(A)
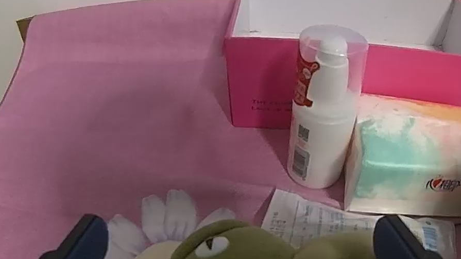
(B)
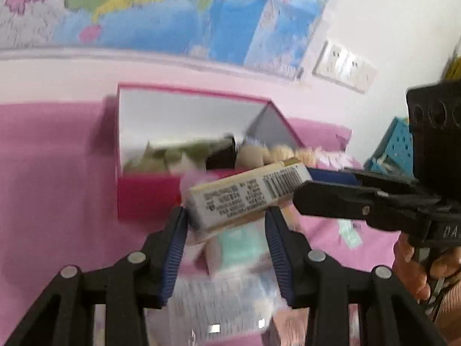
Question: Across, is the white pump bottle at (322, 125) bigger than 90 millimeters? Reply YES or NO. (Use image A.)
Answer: NO

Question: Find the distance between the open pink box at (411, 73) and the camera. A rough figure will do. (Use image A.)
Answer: approx. 222 millimeters

